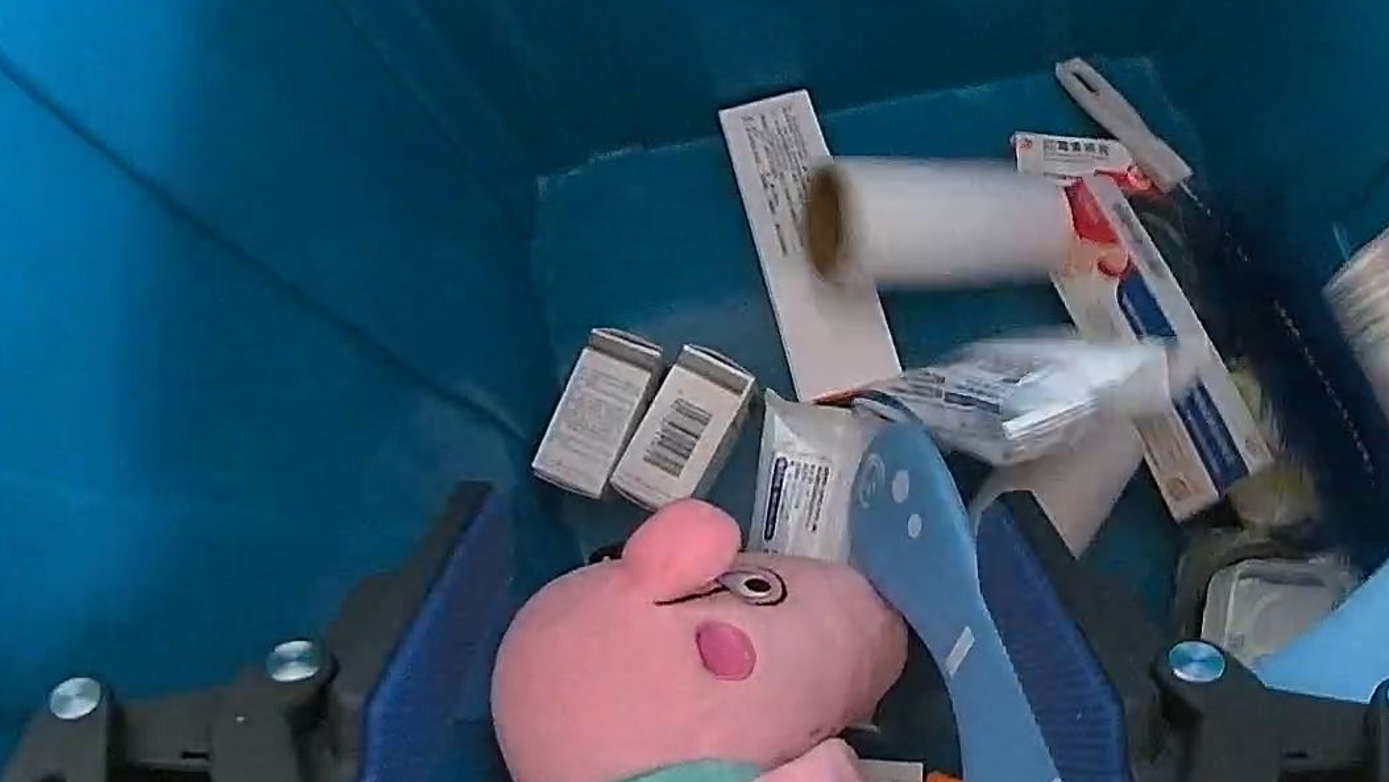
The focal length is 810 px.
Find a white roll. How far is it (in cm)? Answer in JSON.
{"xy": [882, 220], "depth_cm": 29.4}
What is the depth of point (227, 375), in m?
0.151
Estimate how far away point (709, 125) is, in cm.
35.9
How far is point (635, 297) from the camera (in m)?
0.337
